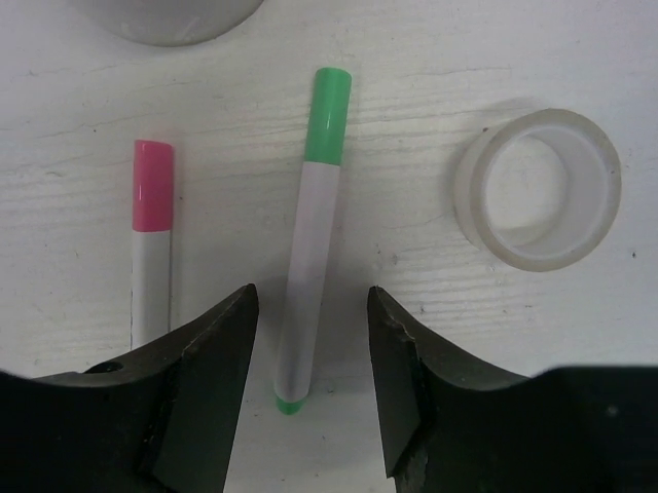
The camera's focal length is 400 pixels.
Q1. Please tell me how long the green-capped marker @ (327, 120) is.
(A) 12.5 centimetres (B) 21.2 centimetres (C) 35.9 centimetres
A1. (A) 12.5 centimetres

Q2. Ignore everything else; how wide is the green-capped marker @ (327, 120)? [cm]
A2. 1.3 centimetres

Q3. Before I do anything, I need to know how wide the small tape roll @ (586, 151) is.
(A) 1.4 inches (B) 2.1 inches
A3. (B) 2.1 inches

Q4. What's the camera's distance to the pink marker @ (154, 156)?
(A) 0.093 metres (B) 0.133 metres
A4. (B) 0.133 metres

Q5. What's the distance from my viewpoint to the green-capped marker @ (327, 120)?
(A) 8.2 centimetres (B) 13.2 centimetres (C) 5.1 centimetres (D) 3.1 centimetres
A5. (B) 13.2 centimetres

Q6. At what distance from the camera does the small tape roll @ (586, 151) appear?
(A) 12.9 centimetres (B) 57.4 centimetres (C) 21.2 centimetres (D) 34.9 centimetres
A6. (A) 12.9 centimetres

